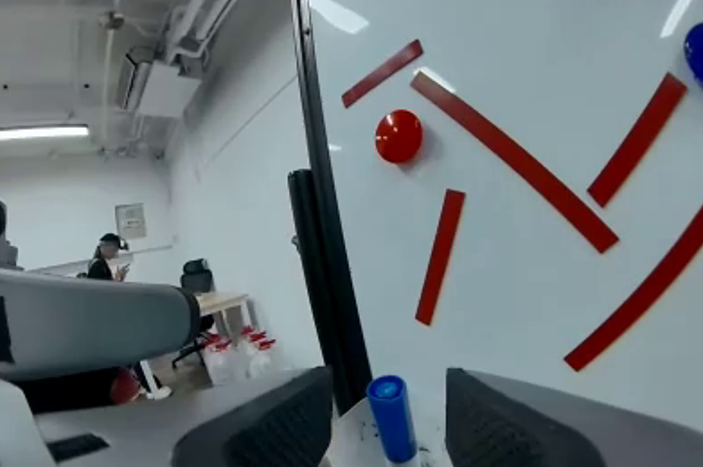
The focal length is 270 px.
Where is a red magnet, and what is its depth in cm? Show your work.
Position in the image: (398, 137)
Edge pixels: (399, 110), (399, 164)
Size in pixels = 164 − 110 = 54 px
Real size ≈ 3.0 cm
Depth = focal length × real size / size in pixels = 270 × 3.0 / 54 = 15.0 cm
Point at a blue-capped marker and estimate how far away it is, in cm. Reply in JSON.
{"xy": [389, 421], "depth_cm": 9.9}
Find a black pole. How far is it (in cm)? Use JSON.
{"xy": [322, 230], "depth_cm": 19.4}
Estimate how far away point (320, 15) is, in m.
0.17
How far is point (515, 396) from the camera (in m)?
0.07
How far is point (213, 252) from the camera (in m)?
2.75
